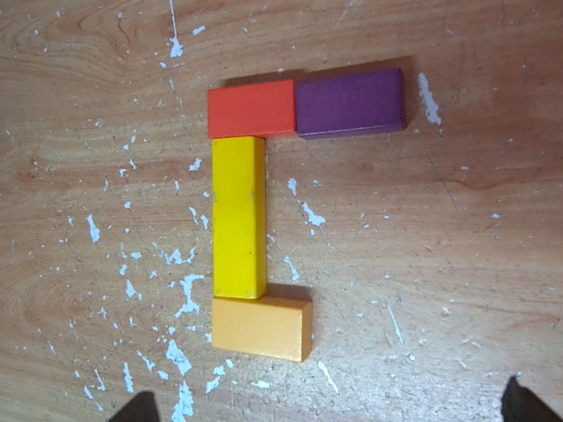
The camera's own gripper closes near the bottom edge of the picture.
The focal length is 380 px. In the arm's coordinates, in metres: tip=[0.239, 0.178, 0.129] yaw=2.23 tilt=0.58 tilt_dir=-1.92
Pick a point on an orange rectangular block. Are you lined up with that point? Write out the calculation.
Orange rectangular block: pixel (261, 328)
Going straight down, the gripper lands at: (406, 300)
Offset right in the image ≈ -0.082 m
Offset up in the image ≈ -0.019 m
Image right, in the arm's axes = (cos(yaw), sin(yaw)) = (cos(2.23), sin(2.23)) = (-0.612, 0.790)
Image up, in the arm's axes = (-sin(yaw), cos(yaw)) = (-0.790, -0.612)
Move = offset right × image right + offset up × image up = -0.082 × (-0.612, 0.790) + (-0.019) × (-0.790, -0.612) = (0.065, -0.053) m
Goal = tip + move = (0.239, 0.178) + (0.065, -0.053) = (0.304, 0.125) m
Length of the move = √(0.065² + (-0.053)²) = 0.084 m
Lined up (within 0.02 m)? 0.084 ≥ 0.02, so no
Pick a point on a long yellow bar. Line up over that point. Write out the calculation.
Long yellow bar: pixel (237, 216)
Going straight down, the gripper lands at: (406, 300)
Offset right in the image ≈ -0.098 m
Offset up in the image ≈ 0.042 m
Image right, in the arm's axes = (cos(yaw), sin(yaw)) = (cos(2.23), sin(2.23)) = (-0.612, 0.790)
Image up, in the arm's axes = (-sin(yaw), cos(yaw)) = (-0.790, -0.612)
Move = offset right × image right + offset up × image up = -0.098 × (-0.612, 0.790) + 0.042 × (-0.790, -0.612) = (0.027, -0.103) m
Goal = tip + move = (0.239, 0.178) + (0.027, -0.103) = (0.266, 0.075) m
Length of the move = √(0.027² + (-0.103)²) = 0.106 m
Lined up before the move (within 0.02 m)? 0.106 ≥ 0.02, so no
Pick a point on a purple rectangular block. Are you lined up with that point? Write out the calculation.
Purple rectangular block: pixel (349, 102)
Going straight down, the gripper lands at: (406, 300)
Offset right in the image ≈ -0.028 m
Offset up in the image ≈ 0.100 m
Image right, in the arm's axes = (cos(yaw), sin(yaw)) = (cos(2.23), sin(2.23)) = (-0.612, 0.790)
Image up, in the arm's axes = (-sin(yaw), cos(yaw)) = (-0.790, -0.612)
Move = offset right × image right + offset up × image up = -0.028 × (-0.612, 0.790) + 0.100 × (-0.790, -0.612) = (-0.062, -0.083) m
Goal = tip + move = (0.239, 0.178) + (-0.062, -0.083) = (0.177, 0.095) m
Length of the move = √((-0.062)² + (-0.083)²) = 0.104 m
Lined up (within 0.02 m)? 0.104 ≥ 0.02, so no
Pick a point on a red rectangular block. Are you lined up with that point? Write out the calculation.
Red rectangular block: pixel (252, 109)
Going straight down, the gripper lands at: (406, 300)
Offset right in the image ≈ -0.088 m
Offset up in the image ≈ 0.101 m
Image right, in the arm's axes = (cos(yaw), sin(yaw)) = (cos(2.23), sin(2.23)) = (-0.612, 0.790)
Image up, in the arm's axes = (-sin(yaw), cos(yaw)) = (-0.790, -0.612)
Move = offset right × image right + offset up × image up = -0.088 × (-0.612, 0.790) + 0.101 × (-0.790, -0.612) = (-0.026, -0.131) m
Goal = tip + move = (0.239, 0.178) + (-0.026, -0.131) = (0.213, 0.047) m
Length of the move = √((-0.026)² + (-0.131)²) = 0.134 m
Lined up (within 0.02 m)? 0.134 ≥ 0.02, so no
